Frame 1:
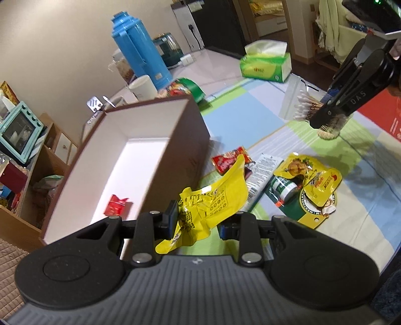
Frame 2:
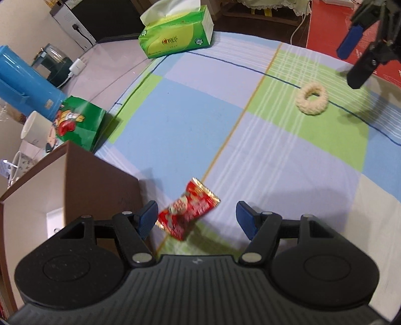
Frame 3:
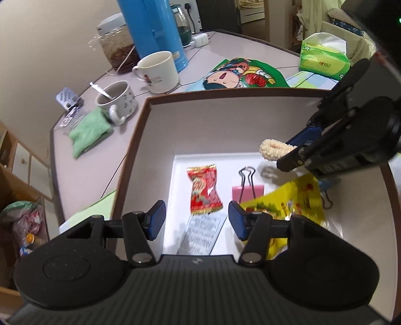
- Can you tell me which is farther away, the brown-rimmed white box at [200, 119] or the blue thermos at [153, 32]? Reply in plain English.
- the blue thermos
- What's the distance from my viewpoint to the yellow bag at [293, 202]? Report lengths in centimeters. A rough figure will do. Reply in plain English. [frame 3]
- Close to 19 centimeters.
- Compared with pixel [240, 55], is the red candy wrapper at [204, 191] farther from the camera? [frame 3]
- No.
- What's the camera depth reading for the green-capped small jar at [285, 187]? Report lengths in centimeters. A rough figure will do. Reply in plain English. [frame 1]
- It's about 25 centimeters away.
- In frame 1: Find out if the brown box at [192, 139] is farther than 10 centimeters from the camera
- Yes.
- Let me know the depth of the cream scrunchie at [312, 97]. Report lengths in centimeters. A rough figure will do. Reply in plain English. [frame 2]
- Roughly 21 centimeters.
